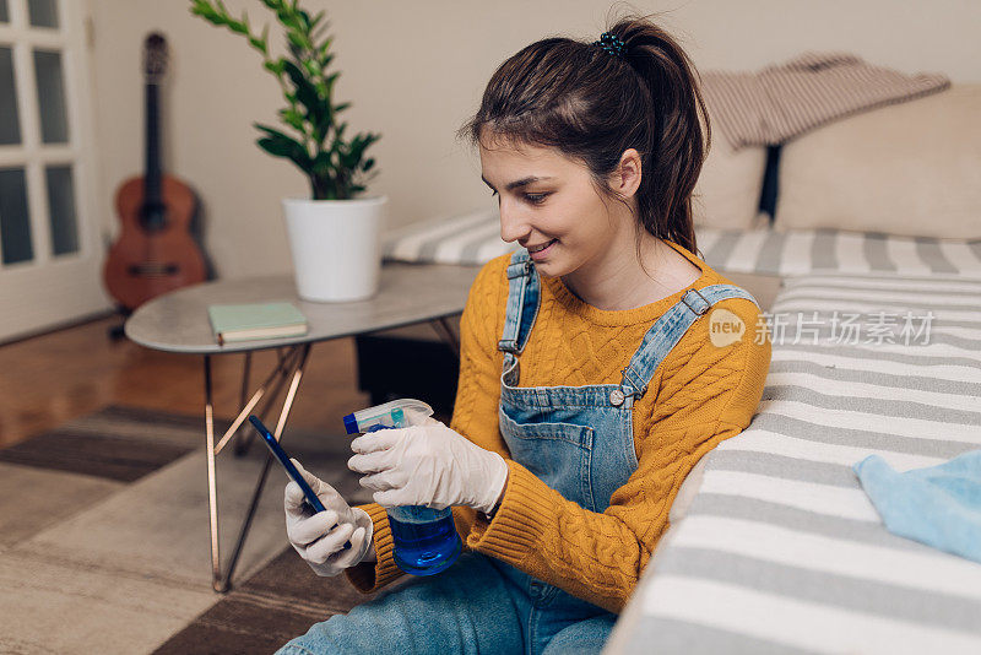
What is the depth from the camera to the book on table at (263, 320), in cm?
152.8
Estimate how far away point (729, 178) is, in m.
2.38
